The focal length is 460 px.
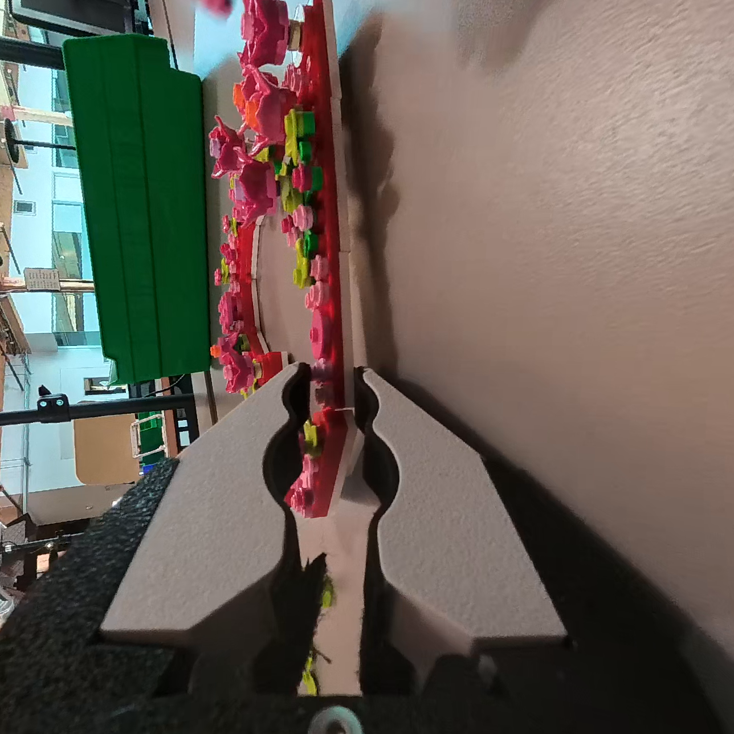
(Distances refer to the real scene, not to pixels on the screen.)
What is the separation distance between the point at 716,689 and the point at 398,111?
0.141m

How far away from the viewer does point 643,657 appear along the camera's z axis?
60mm

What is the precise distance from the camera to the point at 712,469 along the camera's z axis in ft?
0.216

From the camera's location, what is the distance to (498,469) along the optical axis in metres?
0.094

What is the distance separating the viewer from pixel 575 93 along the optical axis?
0.085 m

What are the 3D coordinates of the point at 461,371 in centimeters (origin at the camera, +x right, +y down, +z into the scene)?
(2.2, 0.2, 11.3)

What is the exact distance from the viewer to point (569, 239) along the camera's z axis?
0.283 feet

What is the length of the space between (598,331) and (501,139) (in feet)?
0.150

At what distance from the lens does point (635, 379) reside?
7.5 centimetres

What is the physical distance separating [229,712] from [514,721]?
0.032 meters

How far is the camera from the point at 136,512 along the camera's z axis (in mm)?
77

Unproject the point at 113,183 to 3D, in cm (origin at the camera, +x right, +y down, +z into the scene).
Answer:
(-21.6, -15.2, 39.1)

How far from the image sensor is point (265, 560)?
69 millimetres

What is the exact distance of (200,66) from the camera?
0.414 metres

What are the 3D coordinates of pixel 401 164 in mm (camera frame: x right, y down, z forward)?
(8, -54, 134)
